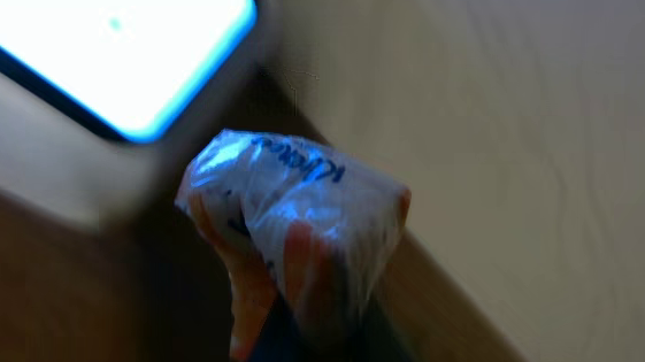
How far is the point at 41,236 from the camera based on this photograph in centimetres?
15.7

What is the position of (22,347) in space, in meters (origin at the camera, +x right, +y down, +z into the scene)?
(-0.122, 0.068, 0.149)

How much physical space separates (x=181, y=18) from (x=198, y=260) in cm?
12.9

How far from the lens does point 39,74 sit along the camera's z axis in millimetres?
107

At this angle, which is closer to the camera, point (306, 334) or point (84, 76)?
point (306, 334)

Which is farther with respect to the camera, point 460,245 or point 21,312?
point 460,245

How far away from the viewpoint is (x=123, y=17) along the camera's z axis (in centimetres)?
11.8

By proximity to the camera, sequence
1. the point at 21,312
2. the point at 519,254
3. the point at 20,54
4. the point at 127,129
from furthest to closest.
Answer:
the point at 519,254 > the point at 21,312 > the point at 127,129 > the point at 20,54

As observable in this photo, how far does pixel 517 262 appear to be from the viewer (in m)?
0.305

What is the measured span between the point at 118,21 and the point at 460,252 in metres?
0.293

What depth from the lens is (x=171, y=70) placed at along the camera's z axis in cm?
13.0

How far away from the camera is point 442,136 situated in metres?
0.235

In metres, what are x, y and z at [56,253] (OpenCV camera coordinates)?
(-0.116, 0.032, 0.160)

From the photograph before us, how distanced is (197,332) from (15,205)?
107mm

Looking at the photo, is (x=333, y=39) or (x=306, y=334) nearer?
(x=306, y=334)

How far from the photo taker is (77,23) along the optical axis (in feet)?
0.364

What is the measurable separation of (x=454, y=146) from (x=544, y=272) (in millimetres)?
149

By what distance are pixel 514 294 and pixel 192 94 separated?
1.064 ft

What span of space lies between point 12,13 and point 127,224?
0.347 feet

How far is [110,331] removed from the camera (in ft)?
0.566

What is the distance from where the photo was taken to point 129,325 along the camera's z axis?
0.586ft

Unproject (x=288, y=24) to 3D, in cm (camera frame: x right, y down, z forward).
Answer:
(-1.9, -8.8, 20.8)

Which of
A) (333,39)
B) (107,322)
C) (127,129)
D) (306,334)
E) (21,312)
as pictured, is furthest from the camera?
(333,39)
